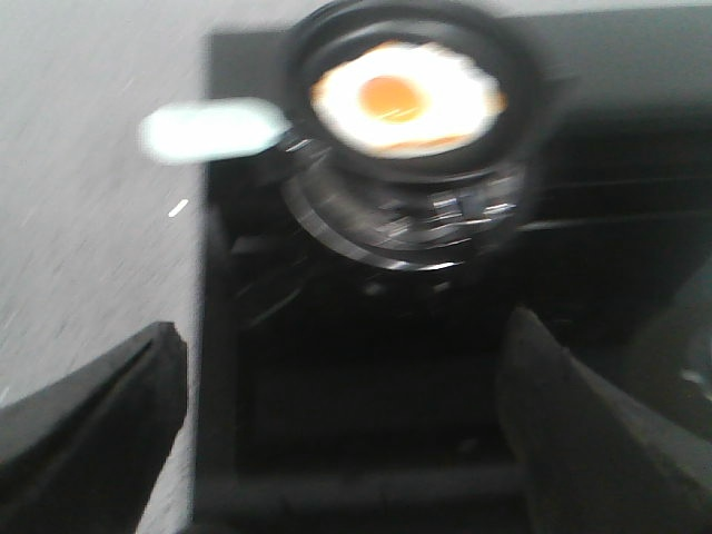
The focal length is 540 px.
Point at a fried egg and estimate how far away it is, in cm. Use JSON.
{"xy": [406, 100], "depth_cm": 32.9}
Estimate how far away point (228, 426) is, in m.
0.297
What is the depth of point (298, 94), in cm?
31.7
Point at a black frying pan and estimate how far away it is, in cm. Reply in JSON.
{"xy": [345, 28], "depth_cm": 35.6}
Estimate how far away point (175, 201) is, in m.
0.375
